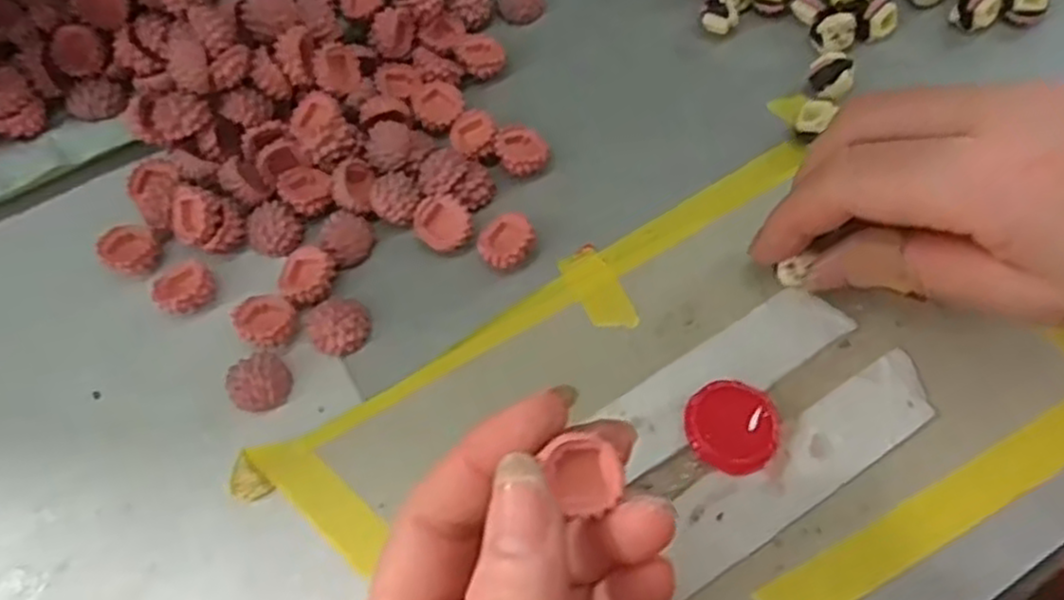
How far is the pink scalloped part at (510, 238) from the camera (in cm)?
26.6
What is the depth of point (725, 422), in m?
0.227
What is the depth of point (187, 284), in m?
0.255
